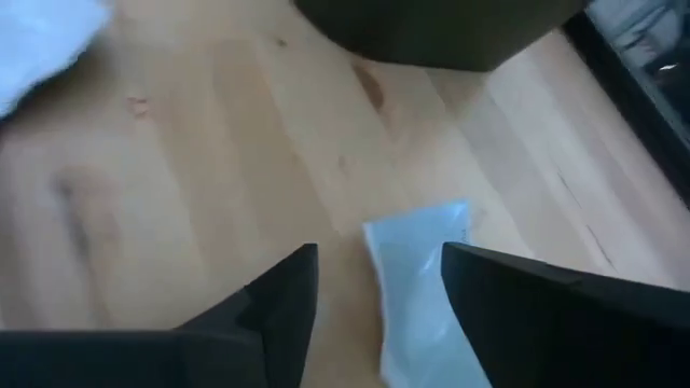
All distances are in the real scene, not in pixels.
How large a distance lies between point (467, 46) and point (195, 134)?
0.14 metres

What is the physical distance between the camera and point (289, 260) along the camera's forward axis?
0.09 meters

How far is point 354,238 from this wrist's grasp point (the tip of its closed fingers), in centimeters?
2.0

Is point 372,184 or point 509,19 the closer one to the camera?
point 372,184

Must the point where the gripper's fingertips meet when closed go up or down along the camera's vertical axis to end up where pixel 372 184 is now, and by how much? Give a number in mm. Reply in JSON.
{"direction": "up", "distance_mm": 23}

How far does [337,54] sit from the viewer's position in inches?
6.43

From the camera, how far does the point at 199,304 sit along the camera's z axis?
0.10 m

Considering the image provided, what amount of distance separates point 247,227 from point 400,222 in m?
0.06

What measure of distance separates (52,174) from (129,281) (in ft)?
0.12

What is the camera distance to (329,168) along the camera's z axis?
0.14 metres

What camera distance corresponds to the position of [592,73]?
27.9 centimetres

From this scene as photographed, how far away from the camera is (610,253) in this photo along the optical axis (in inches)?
7.51

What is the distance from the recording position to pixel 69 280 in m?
0.09

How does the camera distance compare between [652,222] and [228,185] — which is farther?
[652,222]

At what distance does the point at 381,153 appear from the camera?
150 millimetres

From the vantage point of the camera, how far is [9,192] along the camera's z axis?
9.0 cm

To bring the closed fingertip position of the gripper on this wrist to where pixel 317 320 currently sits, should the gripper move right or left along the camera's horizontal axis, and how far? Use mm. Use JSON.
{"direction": "left", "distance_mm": 20}

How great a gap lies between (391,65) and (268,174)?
94mm

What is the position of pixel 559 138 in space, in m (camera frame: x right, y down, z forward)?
(0.135, -0.037, 0.218)

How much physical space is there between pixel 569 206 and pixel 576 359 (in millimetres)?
172

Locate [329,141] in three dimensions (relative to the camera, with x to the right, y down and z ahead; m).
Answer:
(-0.007, -0.022, 0.140)

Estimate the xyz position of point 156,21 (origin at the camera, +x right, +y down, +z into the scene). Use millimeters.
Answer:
(-71, -66, 129)

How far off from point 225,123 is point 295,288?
0.235 feet

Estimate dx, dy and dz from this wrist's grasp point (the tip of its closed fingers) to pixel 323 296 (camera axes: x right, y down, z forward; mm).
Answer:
(-18, 14, 4)

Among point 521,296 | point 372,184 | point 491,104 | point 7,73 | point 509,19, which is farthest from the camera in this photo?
point 491,104

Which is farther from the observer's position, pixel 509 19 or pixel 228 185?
pixel 509 19

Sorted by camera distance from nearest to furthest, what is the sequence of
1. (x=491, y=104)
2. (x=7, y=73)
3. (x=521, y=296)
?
(x=521, y=296) < (x=7, y=73) < (x=491, y=104)
